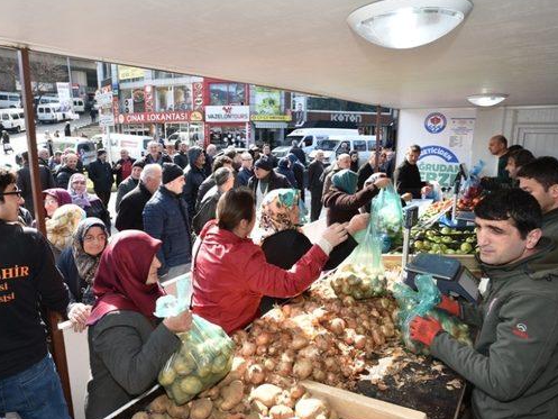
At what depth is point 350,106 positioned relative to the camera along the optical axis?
37289mm

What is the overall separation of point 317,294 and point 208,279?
35.0 inches

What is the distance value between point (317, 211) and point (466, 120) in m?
4.08

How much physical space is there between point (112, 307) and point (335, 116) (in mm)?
34471

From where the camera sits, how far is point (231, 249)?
219 cm

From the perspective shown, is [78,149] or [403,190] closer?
[403,190]

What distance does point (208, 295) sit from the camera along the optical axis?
227cm

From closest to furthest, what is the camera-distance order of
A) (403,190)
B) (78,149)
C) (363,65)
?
(363,65) → (403,190) → (78,149)

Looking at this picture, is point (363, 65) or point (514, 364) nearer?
point (514, 364)

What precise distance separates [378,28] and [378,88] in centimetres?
371

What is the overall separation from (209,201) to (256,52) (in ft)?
7.51

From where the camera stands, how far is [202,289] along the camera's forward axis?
2292 millimetres

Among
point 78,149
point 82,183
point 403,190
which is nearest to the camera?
point 82,183

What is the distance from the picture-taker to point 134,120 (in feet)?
113

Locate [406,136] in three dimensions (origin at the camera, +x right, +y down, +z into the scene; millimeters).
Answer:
(3325, -1917, 10097)

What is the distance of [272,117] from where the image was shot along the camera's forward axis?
29433 mm

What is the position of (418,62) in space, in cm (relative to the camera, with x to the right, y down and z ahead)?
(117, -125, 326)

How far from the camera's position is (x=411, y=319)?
2.15 m

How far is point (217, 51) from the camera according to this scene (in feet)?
9.24

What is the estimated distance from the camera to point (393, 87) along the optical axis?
519 cm

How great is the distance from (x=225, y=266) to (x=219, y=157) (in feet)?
14.8

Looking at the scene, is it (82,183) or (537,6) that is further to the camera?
(82,183)

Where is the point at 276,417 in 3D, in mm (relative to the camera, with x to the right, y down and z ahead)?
(-13, 882, 1653)
